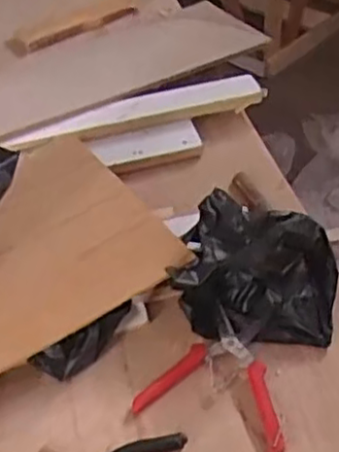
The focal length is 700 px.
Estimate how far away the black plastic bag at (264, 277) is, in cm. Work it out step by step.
Edge pixels: (170, 278), (338, 278)
Real size ~ 18.7 cm
Size in pixels = 338 - 170 = 168 px
Distance = focal length * real size / size in pixels = 700 * 18.7 / 168 = 77.9 cm
